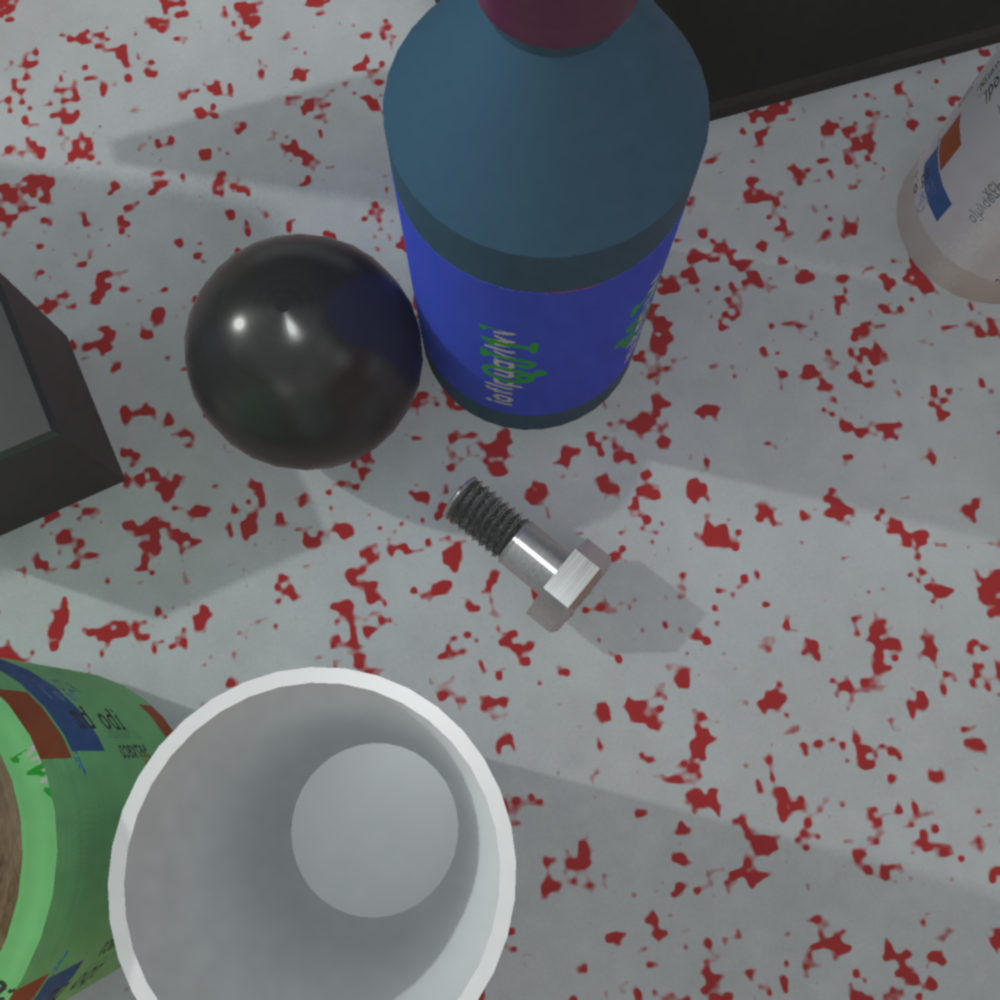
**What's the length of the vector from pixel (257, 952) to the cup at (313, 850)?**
59 mm

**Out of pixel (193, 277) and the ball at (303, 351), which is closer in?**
The ball at (303, 351)

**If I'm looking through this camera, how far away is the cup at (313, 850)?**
297 mm

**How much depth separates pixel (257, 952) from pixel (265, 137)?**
115 mm

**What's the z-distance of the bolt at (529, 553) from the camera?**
300 mm

